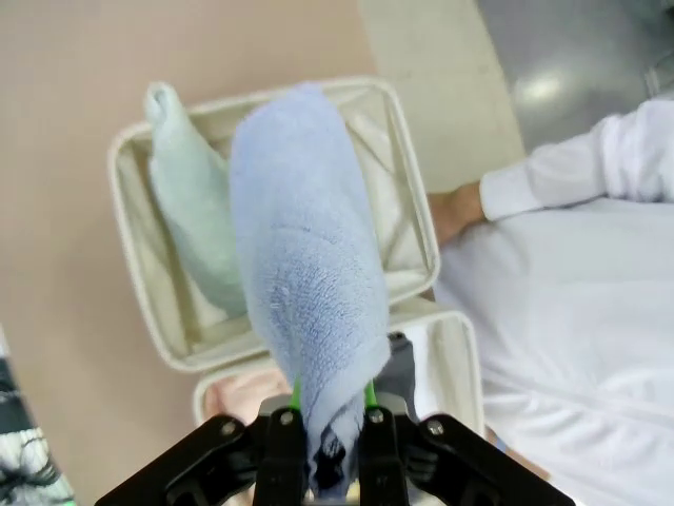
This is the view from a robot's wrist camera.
what depth is pixel [93, 89] at Answer: I'd say 38.5 cm.
which is deeper pixel [520, 218] or pixel [578, 151] Answer: That's pixel [520, 218].
For this image, determine the depth of pixel [66, 205]. Answer: Maybe 38.6 cm.
Compute the depth of pixel [75, 303] in camera coordinates. Answer: About 39.3 cm.
